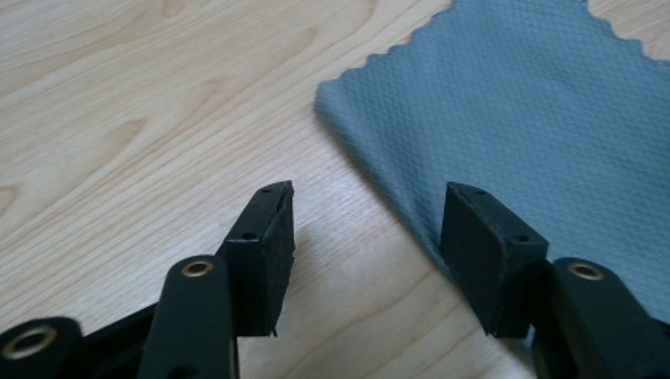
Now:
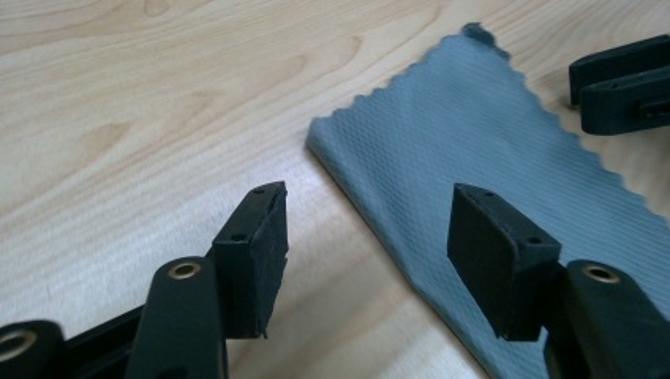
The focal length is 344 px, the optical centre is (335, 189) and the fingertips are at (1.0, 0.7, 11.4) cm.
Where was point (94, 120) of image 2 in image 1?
[117, 119]
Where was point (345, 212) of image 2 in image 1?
[356, 183]
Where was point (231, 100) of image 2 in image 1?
[239, 83]
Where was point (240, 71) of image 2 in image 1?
[249, 54]
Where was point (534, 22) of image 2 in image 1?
out of view
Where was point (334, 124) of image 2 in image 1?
[342, 87]
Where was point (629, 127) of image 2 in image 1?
out of view
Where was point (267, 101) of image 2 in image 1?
[275, 79]
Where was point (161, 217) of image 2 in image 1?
[174, 202]
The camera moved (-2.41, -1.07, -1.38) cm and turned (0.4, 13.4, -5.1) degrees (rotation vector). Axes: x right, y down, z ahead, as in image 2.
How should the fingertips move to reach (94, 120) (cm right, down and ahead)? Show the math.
Match in image 1: (117, 119)
Lens distortion: small
Without the rotation = (117, 119) rotated by (-0.4, -13.4, 5.1) degrees = (-8, 80)
Shift in x = -8 - 94 = -102 px
Pixels from centre = -8 - 335 = -343 px
Depth = (focal length * move right - pixels from centre * move ahead) / shift = (344 * (-2.41) - (-343) * (-1.38)) / (-102) = (-829.04 - 473.34) / (-102) = -1302.38 / (-102) = 12.8 cm
Right of the camera = (x - centre x) * depth / focal length = (94 - 335) * 12.8 / 344 = -9.0 cm
Down from the camera = (y - centre y) * depth / focal length = (120 - 189) * 12.8 / 344 = -2.6 cm
Offset = (right, down, depth) - fingertips = (-9.0, -2.6, 12.8) - (1.0, 0.7, 11.4) = (-10.0, -3.3, 1.4) cm
Between the fingers? no
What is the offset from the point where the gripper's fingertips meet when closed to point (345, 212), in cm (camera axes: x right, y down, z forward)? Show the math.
Match in image 1: (356, 183)
Lens distortion: small
Without the rotation = (356, 183) rotated by (-0.4, -13.4, 5.1) degrees = (275, 184)
Shift in x = 275 - 345 = -70 px
Pixels from centre = 275 - 335 = -60 px
Depth = (focal length * move right - pixels from centre * move ahead) / shift = (344 * (-2.41) - (-60) * (-1.38)) / (-70) = (-829.04 - 82.8) / (-70) = -911.84 / (-70) = 13.0 cm
Right of the camera = (x - centre x) * depth / focal length = (345 - 335) * 13.0 / 344 = 0.4 cm
Down from the camera = (y - centre y) * depth / focal length = (212 - 189) * 13.0 / 344 = 0.9 cm
Offset = (right, down, depth) - fingertips = (0.4, 0.9, 13.0) - (1.0, 0.7, 11.4) = (-0.6, 0.2, 1.6) cm
Between the fingers? no
